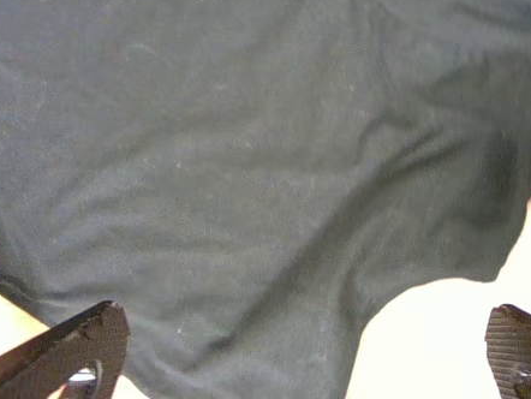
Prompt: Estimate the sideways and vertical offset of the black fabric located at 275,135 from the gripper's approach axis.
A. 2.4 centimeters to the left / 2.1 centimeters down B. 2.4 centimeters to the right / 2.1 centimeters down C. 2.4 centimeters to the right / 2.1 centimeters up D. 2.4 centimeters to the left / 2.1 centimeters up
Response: A.

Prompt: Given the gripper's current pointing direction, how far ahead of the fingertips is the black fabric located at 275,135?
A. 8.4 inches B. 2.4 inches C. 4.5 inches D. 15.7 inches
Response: A.

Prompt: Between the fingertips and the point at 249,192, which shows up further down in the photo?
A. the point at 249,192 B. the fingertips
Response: B.

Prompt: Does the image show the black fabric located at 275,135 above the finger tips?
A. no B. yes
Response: B.

